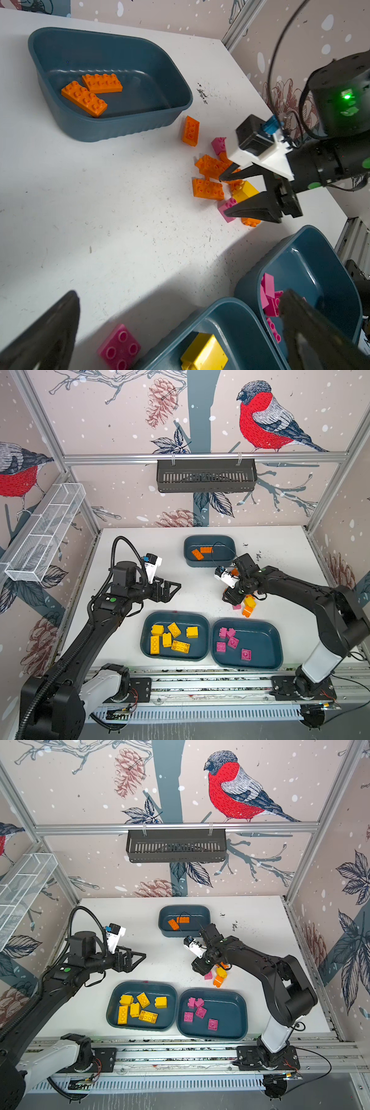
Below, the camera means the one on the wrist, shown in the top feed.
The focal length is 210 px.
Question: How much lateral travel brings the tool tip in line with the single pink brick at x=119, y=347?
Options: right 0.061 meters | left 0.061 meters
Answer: left 0.061 meters

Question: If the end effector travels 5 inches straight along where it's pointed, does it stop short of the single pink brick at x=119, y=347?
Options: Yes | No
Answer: No

